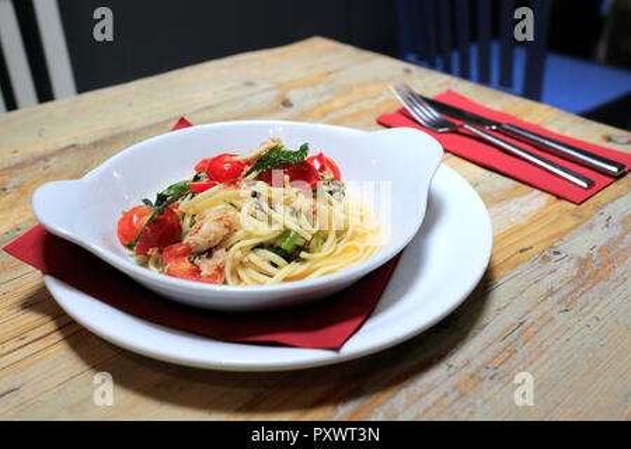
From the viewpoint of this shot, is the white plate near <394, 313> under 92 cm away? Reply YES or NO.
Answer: YES
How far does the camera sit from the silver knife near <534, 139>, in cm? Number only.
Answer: 65.2
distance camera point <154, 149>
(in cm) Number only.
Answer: 57.0
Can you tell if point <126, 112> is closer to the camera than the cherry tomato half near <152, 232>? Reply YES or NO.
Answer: NO
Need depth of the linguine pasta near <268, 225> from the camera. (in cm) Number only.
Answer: 52.5
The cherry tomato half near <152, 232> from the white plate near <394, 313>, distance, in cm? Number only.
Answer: 15.1
